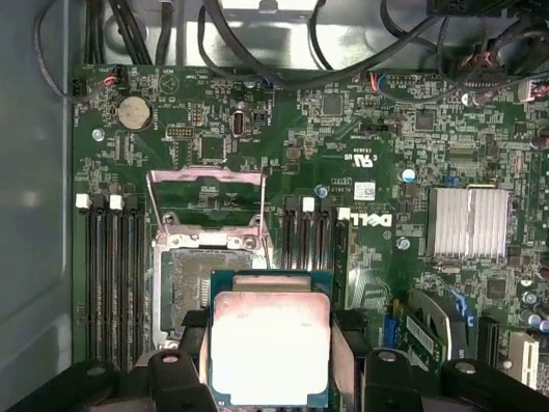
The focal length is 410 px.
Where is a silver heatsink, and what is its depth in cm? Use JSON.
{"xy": [467, 217], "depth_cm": 25.0}
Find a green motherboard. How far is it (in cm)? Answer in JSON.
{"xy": [337, 144], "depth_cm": 25.9}
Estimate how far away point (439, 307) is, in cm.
20.6
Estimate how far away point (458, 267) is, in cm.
26.0
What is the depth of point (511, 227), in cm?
26.1
